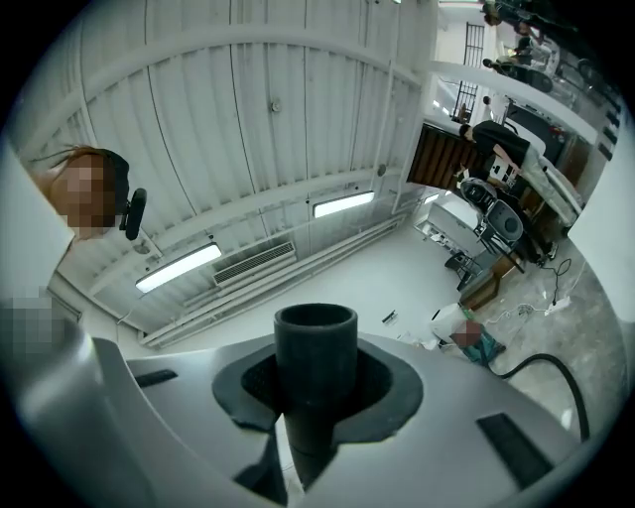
Query: If you measured from the camera, would pixel (x=368, y=151) or pixel (x=329, y=244) be closer?
Options: pixel (x=329, y=244) | pixel (x=368, y=151)
Result: pixel (x=368, y=151)
Query: Pixel (x=375, y=144) is it farther from camera than pixel (x=453, y=226)?
Options: No | Yes
Result: No
Query: pixel (x=221, y=329) further from lens than pixel (x=303, y=146)
Options: Yes | No
Result: Yes
Query: what depth is pixel (x=329, y=292) at
Options: 2.67 metres | 5.18 metres | 1.38 metres
Result: 2.67 metres
Query: Pixel (x=368, y=151) to pixel (x=329, y=292), how far?
Options: 1.27 metres | 2.51 metres
Result: 2.51 metres
Query: Give the 3D distance separating pixel (x=329, y=244) and pixel (x=303, y=146).
Options: 1.42 metres | 2.90 metres | 1.00 metres | 2.03 metres
Result: 2.03 metres
